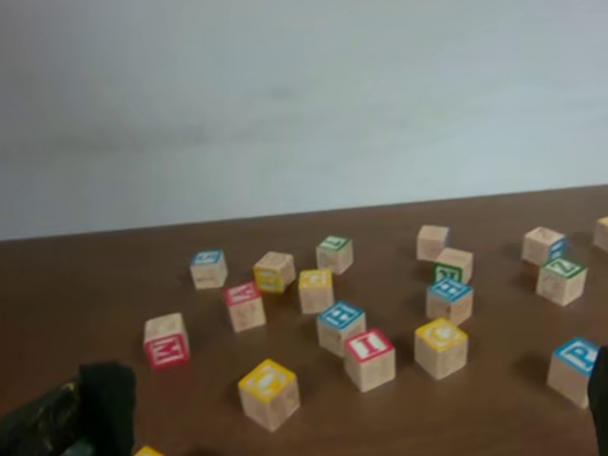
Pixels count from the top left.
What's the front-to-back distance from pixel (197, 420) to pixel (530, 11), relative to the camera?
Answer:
~7.5 inches.
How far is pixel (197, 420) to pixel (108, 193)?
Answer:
~16.6 inches.
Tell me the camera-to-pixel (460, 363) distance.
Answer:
~13.2 inches.
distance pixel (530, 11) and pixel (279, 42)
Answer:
~12.6 inches.
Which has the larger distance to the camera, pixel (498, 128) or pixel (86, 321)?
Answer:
Pixel (498, 128).
